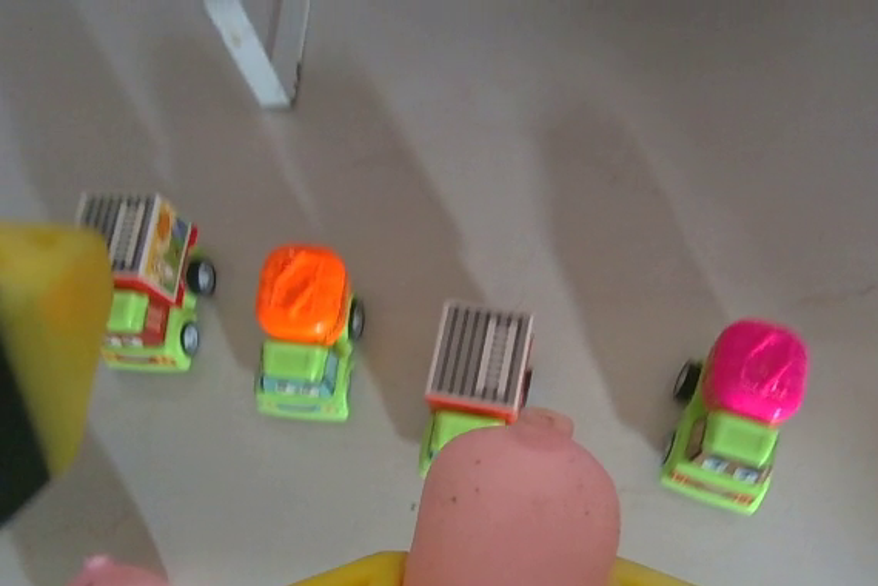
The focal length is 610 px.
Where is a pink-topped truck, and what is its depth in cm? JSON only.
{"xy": [737, 394], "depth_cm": 16.5}
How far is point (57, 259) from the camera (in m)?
0.092
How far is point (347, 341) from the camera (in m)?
0.199
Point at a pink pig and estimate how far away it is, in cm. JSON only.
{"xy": [512, 555], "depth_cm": 7.4}
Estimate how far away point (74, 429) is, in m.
0.096
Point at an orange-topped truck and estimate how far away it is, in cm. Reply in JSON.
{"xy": [310, 309], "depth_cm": 17.5}
